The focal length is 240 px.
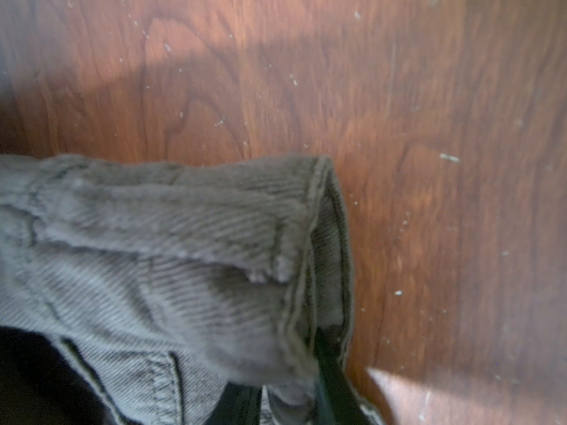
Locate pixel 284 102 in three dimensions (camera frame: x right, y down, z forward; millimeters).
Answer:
(0, -33, 76)

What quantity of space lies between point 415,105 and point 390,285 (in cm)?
5.0

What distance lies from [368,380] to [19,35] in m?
0.211

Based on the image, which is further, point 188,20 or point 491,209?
point 188,20

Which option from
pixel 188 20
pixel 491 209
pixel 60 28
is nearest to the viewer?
pixel 491 209

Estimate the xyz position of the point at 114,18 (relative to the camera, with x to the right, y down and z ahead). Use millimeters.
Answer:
(-66, -70, 95)

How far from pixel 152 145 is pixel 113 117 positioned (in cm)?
2.3

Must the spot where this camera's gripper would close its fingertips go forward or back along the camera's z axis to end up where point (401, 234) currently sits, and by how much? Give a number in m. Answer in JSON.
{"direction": "back", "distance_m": 0.025}

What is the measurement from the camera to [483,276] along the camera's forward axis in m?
0.065

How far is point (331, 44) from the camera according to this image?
2.64 inches

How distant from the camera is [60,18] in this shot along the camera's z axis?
105 mm

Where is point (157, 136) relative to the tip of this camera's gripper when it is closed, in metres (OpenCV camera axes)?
(-0.056, -0.079, 0.005)

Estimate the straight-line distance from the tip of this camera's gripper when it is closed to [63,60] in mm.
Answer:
155

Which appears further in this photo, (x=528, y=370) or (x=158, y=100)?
(x=158, y=100)

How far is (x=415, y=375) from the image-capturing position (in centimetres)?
8.0

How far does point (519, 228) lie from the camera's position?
59 millimetres

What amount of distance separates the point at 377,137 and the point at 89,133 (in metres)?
0.128

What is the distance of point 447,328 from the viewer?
2.82 inches

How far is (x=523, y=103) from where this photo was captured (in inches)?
2.12

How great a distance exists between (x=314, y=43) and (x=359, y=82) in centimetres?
1.7

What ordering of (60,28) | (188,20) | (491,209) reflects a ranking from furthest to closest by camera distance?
1. (60,28)
2. (188,20)
3. (491,209)

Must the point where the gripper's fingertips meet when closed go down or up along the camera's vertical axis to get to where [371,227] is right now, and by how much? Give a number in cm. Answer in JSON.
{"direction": "up", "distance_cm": 4.6}

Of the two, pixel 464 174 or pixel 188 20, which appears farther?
pixel 188 20

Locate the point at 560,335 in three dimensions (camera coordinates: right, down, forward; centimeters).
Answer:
(7.5, 3.1, 6.1)

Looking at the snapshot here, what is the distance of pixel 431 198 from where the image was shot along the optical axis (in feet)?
0.215

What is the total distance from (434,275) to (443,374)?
33mm

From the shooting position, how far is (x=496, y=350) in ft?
0.223
